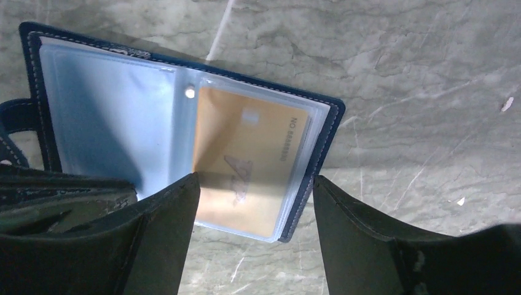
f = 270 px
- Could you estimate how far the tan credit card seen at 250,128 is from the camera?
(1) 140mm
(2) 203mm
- 1
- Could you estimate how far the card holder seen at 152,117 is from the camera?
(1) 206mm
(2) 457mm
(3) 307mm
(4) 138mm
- 4
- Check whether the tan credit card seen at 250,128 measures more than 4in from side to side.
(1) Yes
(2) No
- 2
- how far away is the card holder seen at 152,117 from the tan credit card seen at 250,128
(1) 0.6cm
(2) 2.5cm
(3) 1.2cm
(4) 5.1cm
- 4
